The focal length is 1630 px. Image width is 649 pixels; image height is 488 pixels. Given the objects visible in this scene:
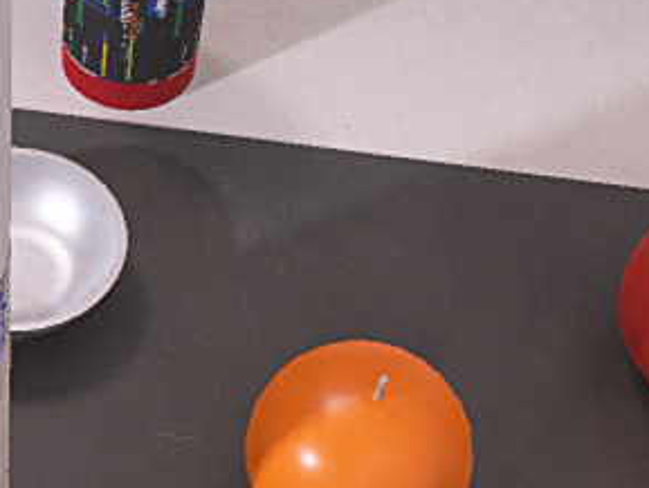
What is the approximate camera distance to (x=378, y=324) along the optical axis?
0.601 meters

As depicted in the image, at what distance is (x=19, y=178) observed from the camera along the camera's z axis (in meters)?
0.595

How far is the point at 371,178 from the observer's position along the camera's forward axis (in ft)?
2.110

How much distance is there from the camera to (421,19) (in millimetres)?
705
